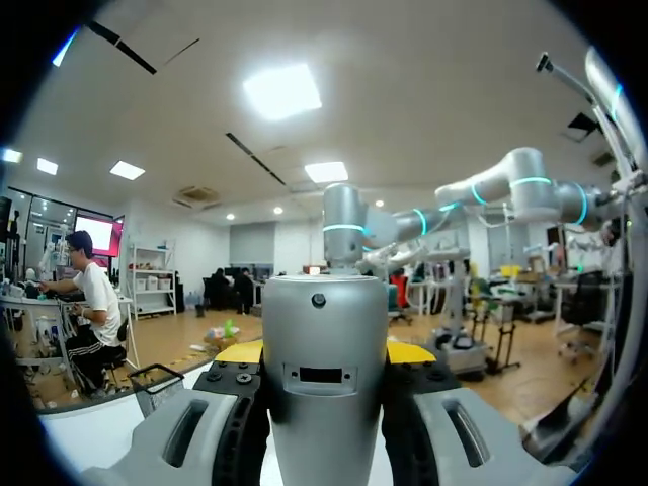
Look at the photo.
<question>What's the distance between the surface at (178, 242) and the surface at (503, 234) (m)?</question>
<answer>about 7.52 m</answer>
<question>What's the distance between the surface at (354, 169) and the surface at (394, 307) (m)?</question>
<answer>about 2.40 m</answer>
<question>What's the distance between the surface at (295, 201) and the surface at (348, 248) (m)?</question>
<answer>about 4.16 m</answer>
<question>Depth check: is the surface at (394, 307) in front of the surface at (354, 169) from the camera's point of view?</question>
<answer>yes</answer>
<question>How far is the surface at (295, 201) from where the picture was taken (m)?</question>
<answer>about 4.44 m</answer>
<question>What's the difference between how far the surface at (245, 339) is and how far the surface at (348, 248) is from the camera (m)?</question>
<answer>about 2.37 m</answer>
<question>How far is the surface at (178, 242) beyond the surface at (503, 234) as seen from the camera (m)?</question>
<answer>about 0.77 m</answer>
